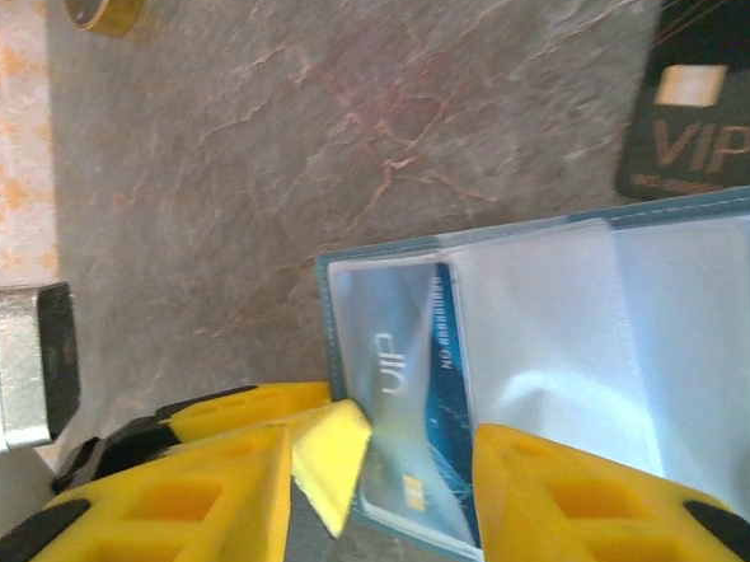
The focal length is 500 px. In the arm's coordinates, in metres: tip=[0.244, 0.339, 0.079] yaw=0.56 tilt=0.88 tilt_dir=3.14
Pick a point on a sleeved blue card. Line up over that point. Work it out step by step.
Sleeved blue card: at (416, 379)
Going straight down, the gripper lands at: (525, 392)
Gap right in the image ≈ -0.037 m
Gap up in the image ≈ -0.004 m
Image right, in the arm's axes = (cos(yaw), sin(yaw)) = (cos(0.56), sin(0.56)) = (0.847, 0.531)
Image up, in the arm's axes = (-sin(yaw), cos(yaw)) = (-0.531, 0.847)
Move = gap right × image right + gap up × image up = -0.037 × (0.847, 0.531) + (-0.004) × (-0.531, 0.847) = (-0.029, -0.023) m
New position = tip + move = (0.244, 0.339) + (-0.029, -0.023) = (0.215, 0.316) m
Length of the move = √((-0.029)² + (-0.023)²) = 0.037 m
Lined up before moving (within 0.02 m)? 0.037 ≥ 0.02, so no
